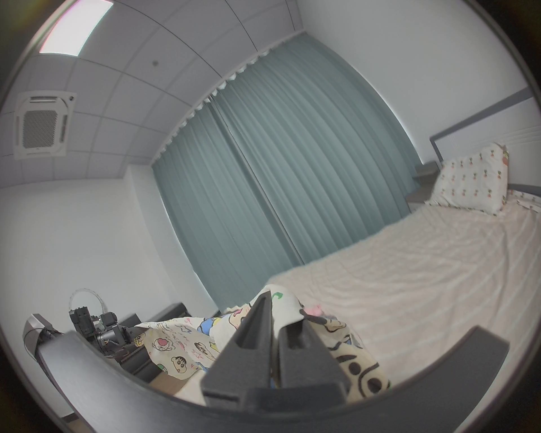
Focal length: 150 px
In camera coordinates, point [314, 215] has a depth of 57.3 in.
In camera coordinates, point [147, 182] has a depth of 79.9 in.
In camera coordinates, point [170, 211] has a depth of 83.9 in.
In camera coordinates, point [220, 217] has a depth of 71.6 in.
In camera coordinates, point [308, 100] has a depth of 50.8 in.
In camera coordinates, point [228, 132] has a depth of 63.9 in.
